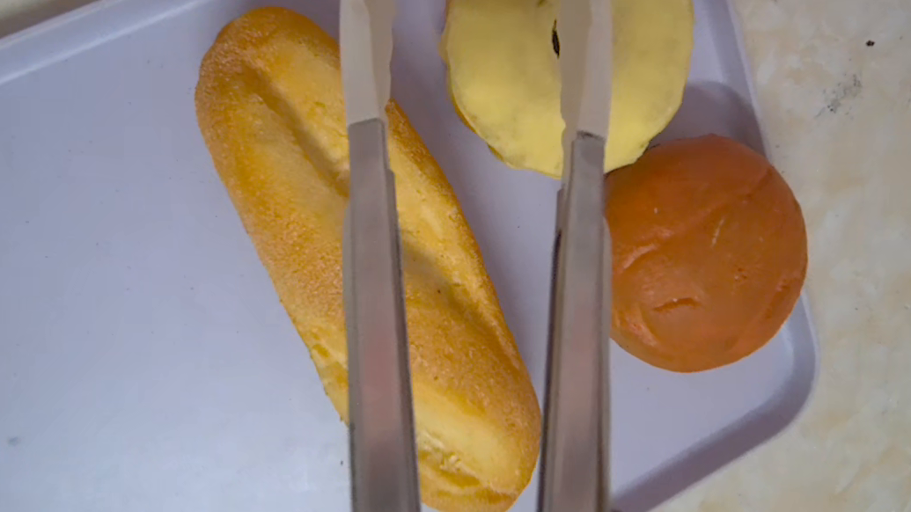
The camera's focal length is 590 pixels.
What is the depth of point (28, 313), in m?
0.212
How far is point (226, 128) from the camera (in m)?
0.179
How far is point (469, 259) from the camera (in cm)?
19.9
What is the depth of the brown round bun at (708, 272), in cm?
21.8
